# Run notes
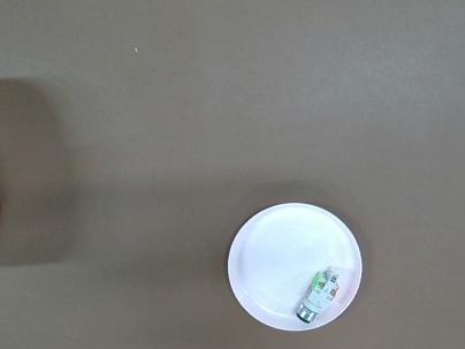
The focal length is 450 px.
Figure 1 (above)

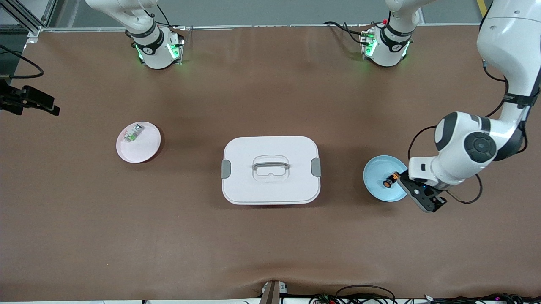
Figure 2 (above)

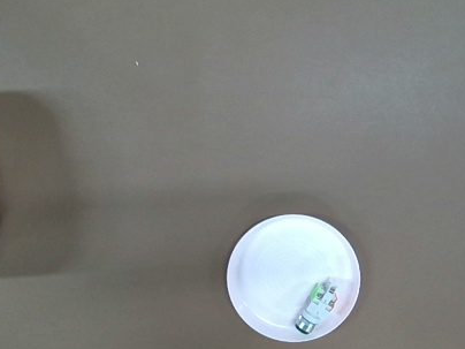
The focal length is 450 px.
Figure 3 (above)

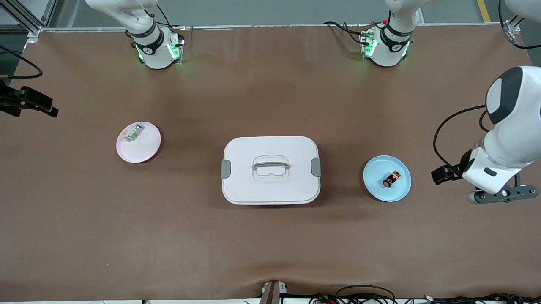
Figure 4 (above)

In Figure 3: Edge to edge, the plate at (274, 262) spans 185 mm.
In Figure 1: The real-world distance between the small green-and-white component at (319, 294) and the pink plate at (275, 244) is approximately 90 mm.
